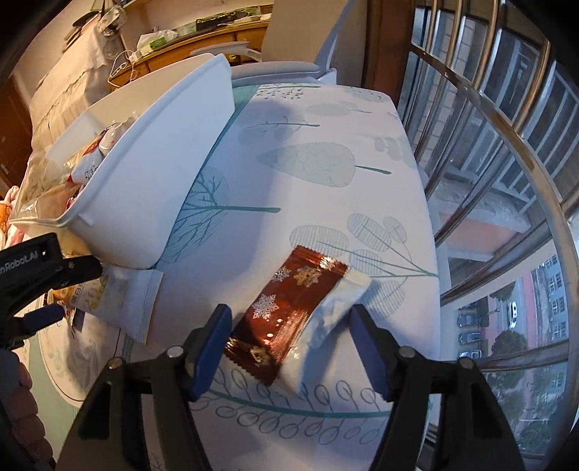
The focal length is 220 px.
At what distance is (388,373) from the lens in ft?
0.21

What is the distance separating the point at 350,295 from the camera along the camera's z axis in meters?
0.12

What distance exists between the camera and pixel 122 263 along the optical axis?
12.0 centimetres

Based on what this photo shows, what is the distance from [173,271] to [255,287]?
0.06m

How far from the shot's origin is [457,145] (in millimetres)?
272

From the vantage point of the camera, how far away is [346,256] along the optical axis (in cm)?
13.9

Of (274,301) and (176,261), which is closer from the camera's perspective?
(274,301)

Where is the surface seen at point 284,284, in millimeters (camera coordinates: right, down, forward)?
(-3, 20, 121)

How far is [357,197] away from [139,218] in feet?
0.50

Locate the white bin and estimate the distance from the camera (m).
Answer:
(151, 188), 0.120 m

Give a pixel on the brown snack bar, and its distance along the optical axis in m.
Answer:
[289, 307], 0.112 m

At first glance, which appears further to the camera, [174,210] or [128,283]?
[174,210]

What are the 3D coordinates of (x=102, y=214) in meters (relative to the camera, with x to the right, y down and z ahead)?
(-0.096, -0.018, 0.082)

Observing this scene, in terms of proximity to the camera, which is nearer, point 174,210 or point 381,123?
point 174,210

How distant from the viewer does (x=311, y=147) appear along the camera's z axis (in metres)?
0.19

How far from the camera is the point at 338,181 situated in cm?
16.8

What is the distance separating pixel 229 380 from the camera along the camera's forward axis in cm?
10.9

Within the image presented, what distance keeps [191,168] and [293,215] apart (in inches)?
3.78

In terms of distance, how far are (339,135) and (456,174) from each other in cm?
104.6
